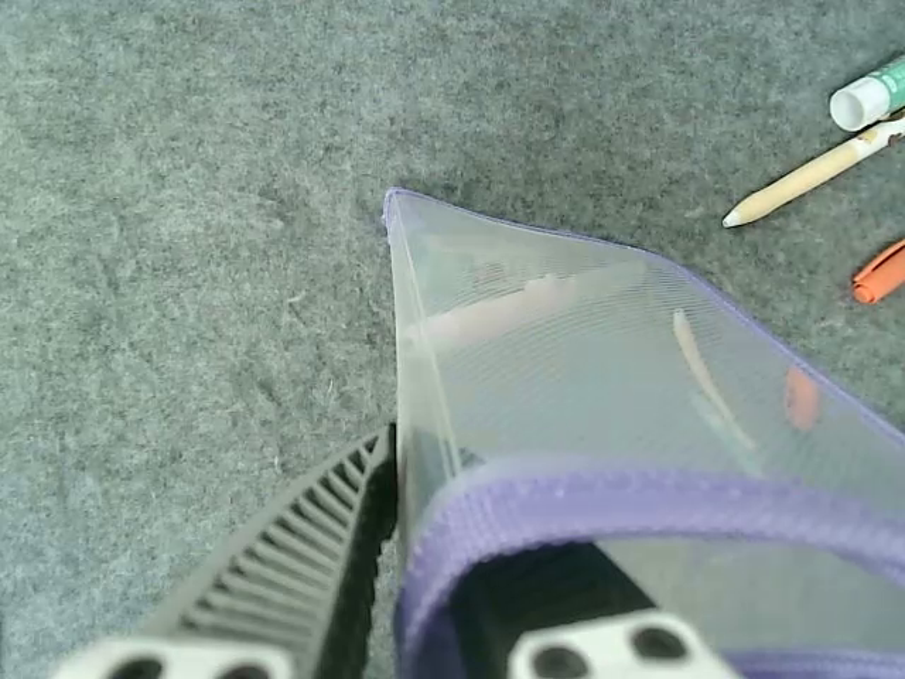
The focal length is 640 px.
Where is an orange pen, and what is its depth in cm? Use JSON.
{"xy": [881, 276], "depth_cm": 29.2}
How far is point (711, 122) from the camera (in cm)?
29.1
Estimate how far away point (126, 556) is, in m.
0.267
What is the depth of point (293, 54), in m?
0.272
